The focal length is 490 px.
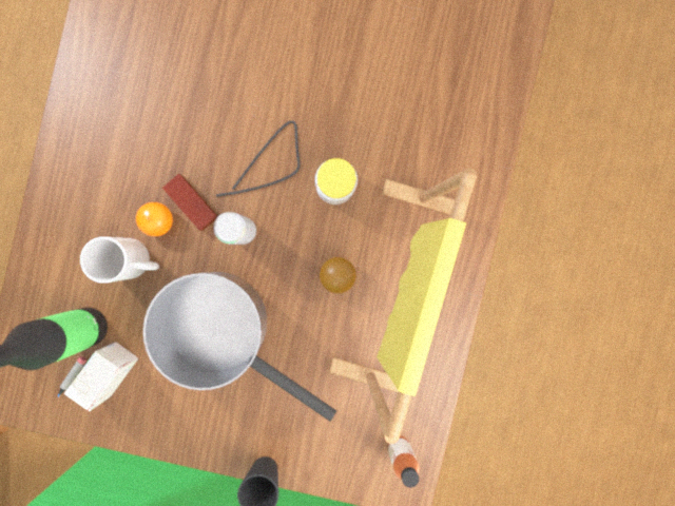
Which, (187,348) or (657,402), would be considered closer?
(187,348)

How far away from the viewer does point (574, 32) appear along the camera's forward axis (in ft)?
5.50

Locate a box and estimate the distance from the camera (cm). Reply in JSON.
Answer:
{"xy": [101, 375], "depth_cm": 86.2}

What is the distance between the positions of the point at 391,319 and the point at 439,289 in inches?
6.92

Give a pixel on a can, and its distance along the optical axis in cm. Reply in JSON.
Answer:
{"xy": [234, 229], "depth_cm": 81.9}

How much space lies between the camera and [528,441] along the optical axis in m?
1.69

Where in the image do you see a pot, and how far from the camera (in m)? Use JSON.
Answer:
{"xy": [213, 335], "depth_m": 0.949}

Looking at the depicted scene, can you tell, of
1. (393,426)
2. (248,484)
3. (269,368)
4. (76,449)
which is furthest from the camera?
(76,449)

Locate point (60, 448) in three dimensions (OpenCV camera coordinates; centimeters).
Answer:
(-93.2, 65.9, 164.9)

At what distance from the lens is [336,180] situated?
2.806ft

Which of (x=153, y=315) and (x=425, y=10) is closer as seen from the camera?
(x=153, y=315)

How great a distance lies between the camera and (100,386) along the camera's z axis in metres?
0.86

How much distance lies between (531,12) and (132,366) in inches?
40.94

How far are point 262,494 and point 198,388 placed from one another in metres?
0.25

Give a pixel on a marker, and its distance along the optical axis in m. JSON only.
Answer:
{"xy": [72, 374], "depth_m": 0.933}

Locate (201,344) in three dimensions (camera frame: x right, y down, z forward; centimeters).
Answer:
(-26.3, 17.7, 94.9)

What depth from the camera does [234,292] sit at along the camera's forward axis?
3.115 feet

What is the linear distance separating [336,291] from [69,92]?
64.0 cm

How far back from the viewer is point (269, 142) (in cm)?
94.7

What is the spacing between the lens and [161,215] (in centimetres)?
89.6

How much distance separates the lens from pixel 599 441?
5.564 ft
